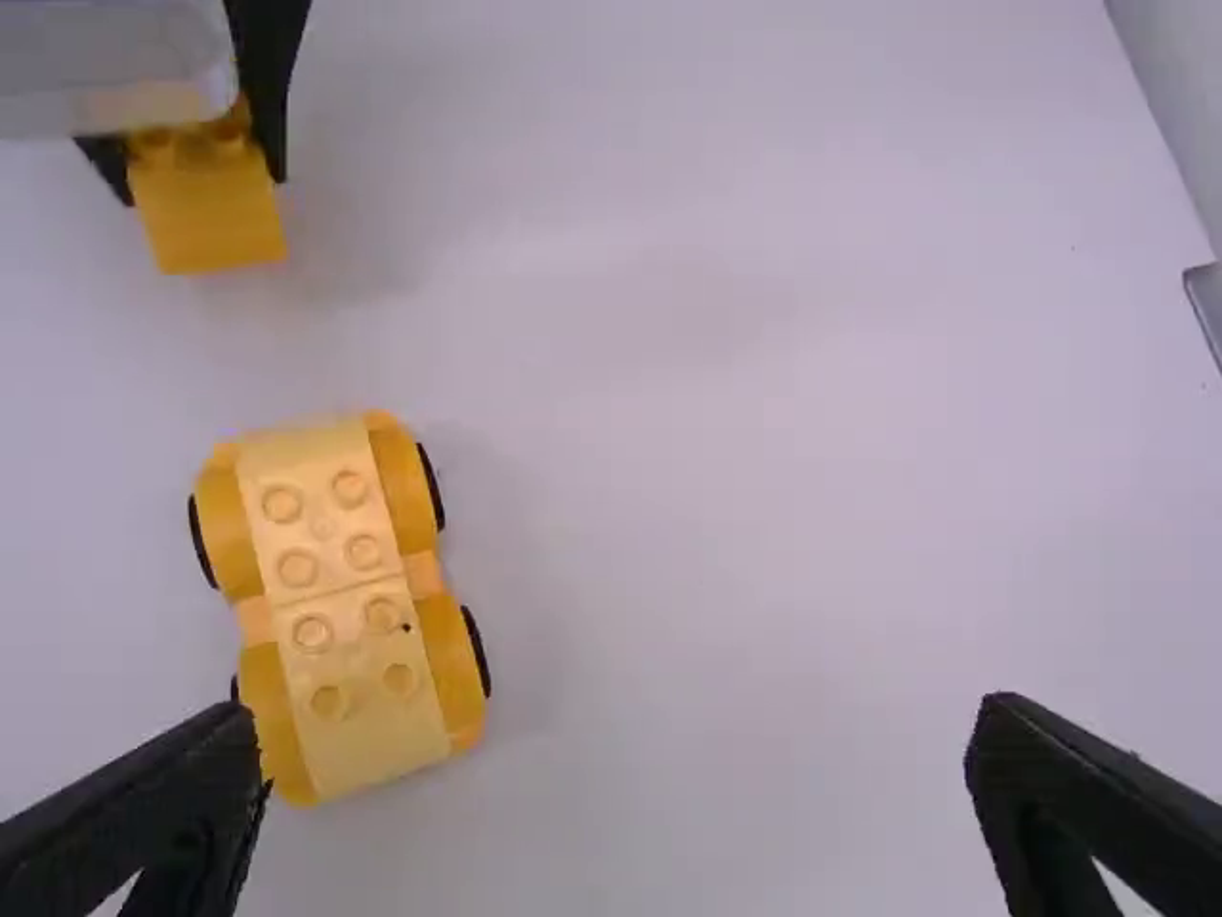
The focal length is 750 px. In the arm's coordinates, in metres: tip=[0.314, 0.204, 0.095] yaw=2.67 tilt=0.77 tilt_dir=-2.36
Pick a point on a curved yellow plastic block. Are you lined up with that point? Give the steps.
Curved yellow plastic block: pixel (201, 182)
Spot straight below the gripper: (489, 704)
Gap right in the image ≈ -0.082 m
Gap up in the image ≈ 0.129 m
Image right, in the arm's axes = (cos(yaw), sin(yaw)) = (cos(2.67), sin(2.67)) = (-0.891, 0.454)
Image up, in the arm's axes = (-sin(yaw), cos(yaw)) = (-0.454, -0.891)
Move = gap right × image right + gap up × image up = -0.082 × (-0.891, 0.454) + 0.129 × (-0.454, -0.891) = (0.014, -0.152) m
Target = tip + move = (0.314, 0.204) + (0.014, -0.152) = (0.328, 0.052) m
Distance to move = √(0.014² + (-0.152)²) = 0.153 m
Lined up (within 0.02 m)? 0.153 ≥ 0.02, so no
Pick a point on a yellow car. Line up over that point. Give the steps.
Yellow car: pixel (316, 520)
Spot straight below the gripper: (489, 704)
Gap right in the image ≈ -0.047 m
Gap up in the image ≈ 0.044 m
Image right, in the arm's axes = (cos(yaw), sin(yaw)) = (cos(2.67), sin(2.67)) = (-0.891, 0.454)
Image up, in the arm's axes = (-sin(yaw), cos(yaw)) = (-0.454, -0.891)
Move = gap right × image right + gap up × image up = -0.047 × (-0.891, 0.454) + 0.044 × (-0.454, -0.891) = (0.022, -0.061) m
Target = tip + move = (0.314, 0.204) + (0.022, -0.061) = (0.336, 0.143) m
Distance to move = √(0.022² + (-0.061)²) = 0.065 m
Lined up before moving (within 0.02 m)? 0.065 ≥ 0.02, so no
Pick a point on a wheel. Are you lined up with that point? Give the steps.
Wheel: pixel (193, 514)
Spot straight below the gripper: (489, 704)
Gap right in the image ≈ -0.078 m
Gap up in the image ≈ 0.047 m
Image right, in the arm's axes = (cos(yaw), sin(yaw)) = (cos(2.67), sin(2.67)) = (-0.891, 0.454)
Image up, in the arm's axes = (-sin(yaw), cos(yaw)) = (-0.454, -0.891)
Move = gap right × image right + gap up × image up = -0.078 × (-0.891, 0.454) + 0.047 × (-0.454, -0.891) = (0.048, -0.077) m
Target = tip + move = (0.314, 0.204) + (0.048, -0.077) = (0.362, 0.127) m
Distance to move = √(0.048² + (-0.077)²) = 0.091 m
Lined up (within 0.02 m)? 0.091 ≥ 0.02, so no
